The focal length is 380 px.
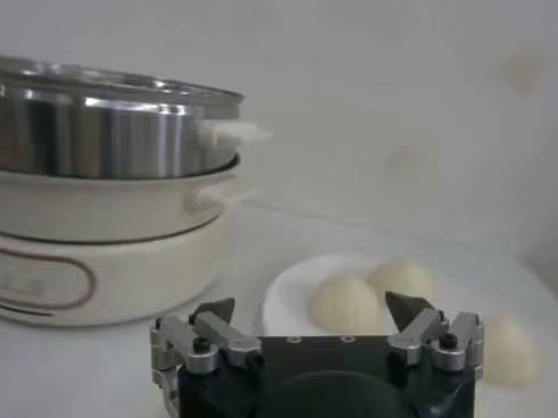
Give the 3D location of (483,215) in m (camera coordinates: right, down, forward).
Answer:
(0.363, 0.011, 0.646)

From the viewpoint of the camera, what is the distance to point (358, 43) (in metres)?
0.63

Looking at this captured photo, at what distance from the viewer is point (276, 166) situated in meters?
0.70

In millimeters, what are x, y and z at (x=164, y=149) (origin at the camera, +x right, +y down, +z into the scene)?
(-88, -46, 293)

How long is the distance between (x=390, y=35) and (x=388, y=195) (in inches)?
10.62

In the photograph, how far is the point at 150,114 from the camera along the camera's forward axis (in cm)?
27.9

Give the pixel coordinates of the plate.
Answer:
(282, 304)

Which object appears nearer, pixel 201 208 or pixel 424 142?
pixel 201 208

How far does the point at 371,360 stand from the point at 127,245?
22.7 centimetres

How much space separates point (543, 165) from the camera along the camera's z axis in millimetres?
607

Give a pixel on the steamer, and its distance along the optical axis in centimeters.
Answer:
(76, 125), 26.1 centimeters

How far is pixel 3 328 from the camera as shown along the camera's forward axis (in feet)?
1.02

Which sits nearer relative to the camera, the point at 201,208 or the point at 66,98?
the point at 66,98

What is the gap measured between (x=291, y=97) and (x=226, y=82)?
12.6 centimetres

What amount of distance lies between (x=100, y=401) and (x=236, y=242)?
321 millimetres

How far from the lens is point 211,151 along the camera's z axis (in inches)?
13.11

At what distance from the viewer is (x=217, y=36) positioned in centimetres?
68.3

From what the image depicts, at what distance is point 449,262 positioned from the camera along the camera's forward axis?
0.62 meters

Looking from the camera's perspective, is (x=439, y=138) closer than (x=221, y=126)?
No
